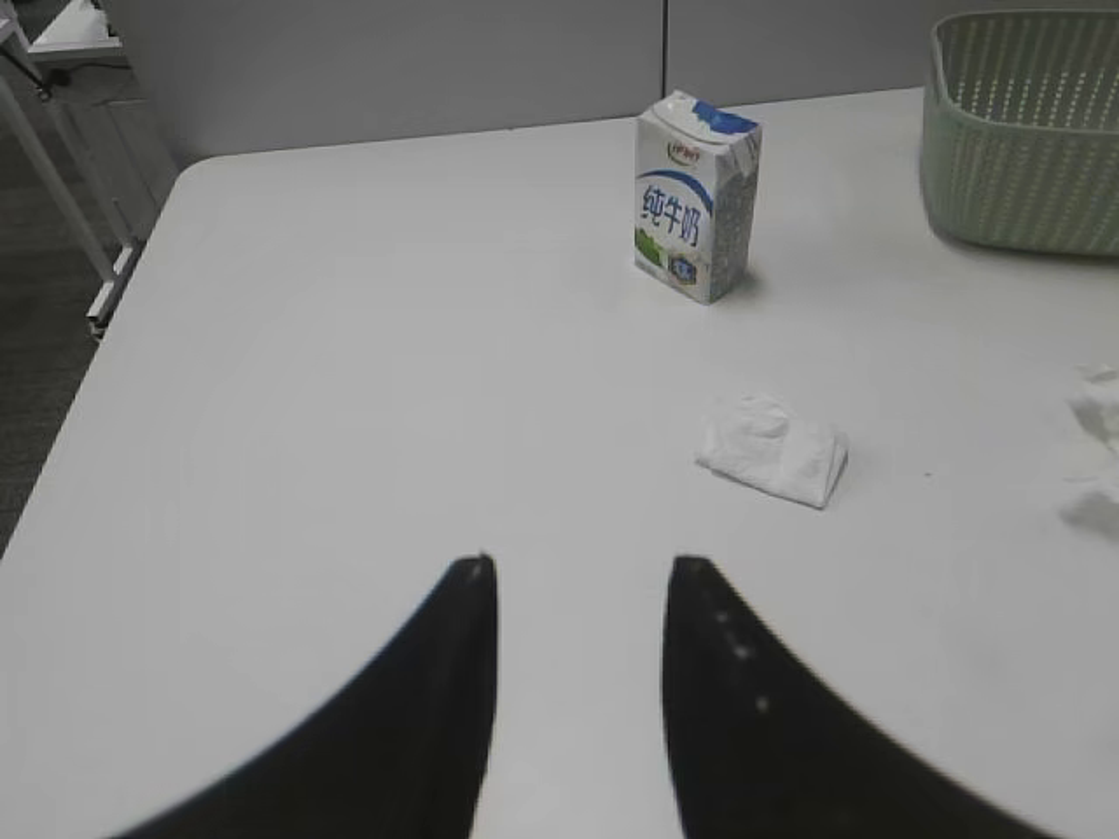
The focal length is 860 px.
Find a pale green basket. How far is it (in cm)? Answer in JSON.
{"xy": [1034, 131], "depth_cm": 45.4}
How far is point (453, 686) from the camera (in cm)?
8.7
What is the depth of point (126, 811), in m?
0.328
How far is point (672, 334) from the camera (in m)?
0.493
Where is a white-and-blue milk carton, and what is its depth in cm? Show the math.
Pixel: (695, 198)
Opposite edges: (687, 296), (701, 101)
Apparent span = √((701 - 687)² + (296 - 101)²) = 196 px
True span ≈ 10.9 cm
Depth = focal length × true span / apparent span = 860 × 10.9 / 196 = 47.8 cm
